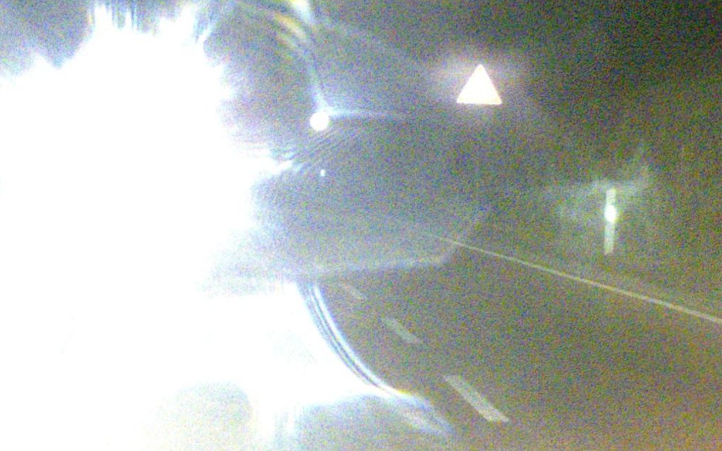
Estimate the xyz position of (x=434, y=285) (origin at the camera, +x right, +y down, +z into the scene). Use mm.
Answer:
(1403, 1138, 46797)

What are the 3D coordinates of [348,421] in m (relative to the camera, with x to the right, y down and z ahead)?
(-0.07, 1.13, 14.37)

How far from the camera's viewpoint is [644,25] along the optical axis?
54.3m

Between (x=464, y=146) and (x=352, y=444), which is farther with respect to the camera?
(x=464, y=146)

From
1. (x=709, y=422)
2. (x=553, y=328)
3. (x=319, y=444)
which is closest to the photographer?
(x=319, y=444)

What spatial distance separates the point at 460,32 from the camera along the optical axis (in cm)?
4664

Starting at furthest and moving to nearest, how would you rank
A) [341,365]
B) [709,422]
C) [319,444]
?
[341,365] → [709,422] → [319,444]

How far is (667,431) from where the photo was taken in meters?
14.0

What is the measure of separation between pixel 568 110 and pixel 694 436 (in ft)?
109

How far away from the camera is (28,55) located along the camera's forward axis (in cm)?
2816

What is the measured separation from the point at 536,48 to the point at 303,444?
112 ft

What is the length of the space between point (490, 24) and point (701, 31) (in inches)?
176

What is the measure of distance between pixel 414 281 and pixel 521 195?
2592mm

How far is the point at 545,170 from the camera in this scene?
46.7 m

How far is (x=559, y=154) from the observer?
46.7 m

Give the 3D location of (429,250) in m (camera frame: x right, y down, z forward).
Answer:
(1.30, 0.46, 46.72)

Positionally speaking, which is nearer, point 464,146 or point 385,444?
point 385,444

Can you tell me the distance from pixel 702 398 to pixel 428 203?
31.3 metres

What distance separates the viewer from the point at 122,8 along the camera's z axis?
28324 millimetres

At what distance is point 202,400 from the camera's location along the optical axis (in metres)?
15.5

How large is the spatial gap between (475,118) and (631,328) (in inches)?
194

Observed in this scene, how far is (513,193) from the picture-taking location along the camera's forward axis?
153 feet
